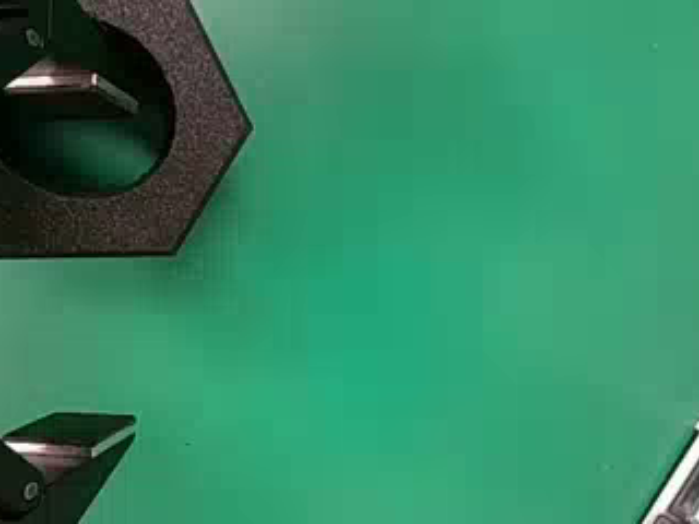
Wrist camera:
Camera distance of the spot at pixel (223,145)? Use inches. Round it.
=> 6 in.
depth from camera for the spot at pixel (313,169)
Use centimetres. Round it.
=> 22 cm.
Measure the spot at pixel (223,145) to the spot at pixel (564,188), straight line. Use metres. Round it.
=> 0.22 m.
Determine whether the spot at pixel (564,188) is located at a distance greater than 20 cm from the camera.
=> Yes.
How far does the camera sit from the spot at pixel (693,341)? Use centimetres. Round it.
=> 38 cm.
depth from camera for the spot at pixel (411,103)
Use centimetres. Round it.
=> 23 cm.
